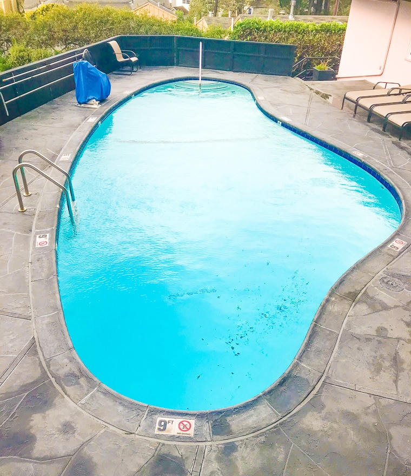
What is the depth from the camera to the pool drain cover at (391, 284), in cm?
531.2
